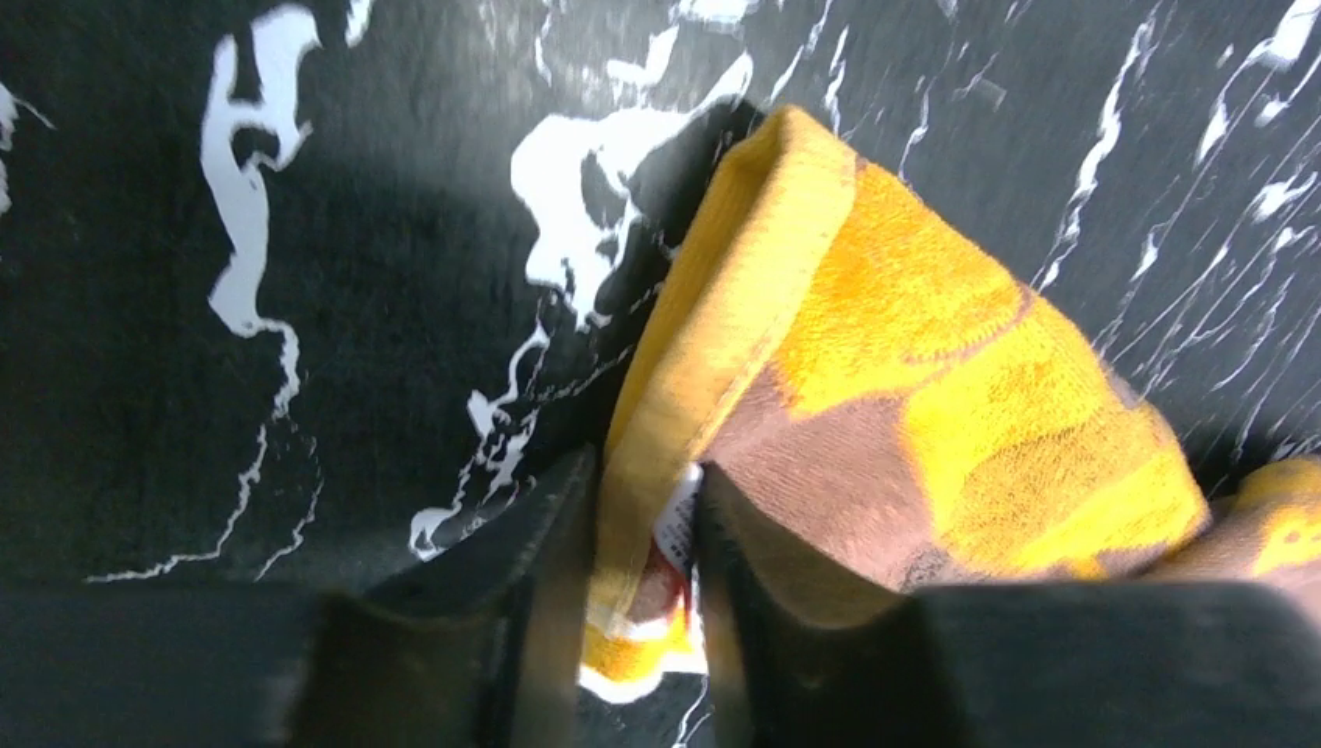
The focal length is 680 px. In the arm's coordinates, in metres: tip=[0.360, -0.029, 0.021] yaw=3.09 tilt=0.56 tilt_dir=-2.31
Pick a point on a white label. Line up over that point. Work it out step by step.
White label: at (678, 521)
Where the gripper would land: (639, 465)
Error right in the picture ≈ 0.001 m
Error up in the picture ≈ -0.001 m
Picture right, in the arm's axes = (cos(yaw), sin(yaw)) = (cos(3.09), sin(3.09)) = (-0.999, 0.052)
Picture up, in the arm's axes = (-sin(yaw), cos(yaw)) = (-0.052, -0.999)
Move = error right × picture right + error up × picture up = 0.001 × (-0.999, 0.052) + (-0.001) × (-0.052, -0.999) = (-0.001, 0.001) m
Target = tip + move = (0.360, -0.029) + (-0.001, 0.001) = (0.359, -0.028) m
Distance to move = √((-0.001)² + 0.001²) = 0.001 m
Already lined up (within 0.02 m)? 0.001 < 0.02, so yes
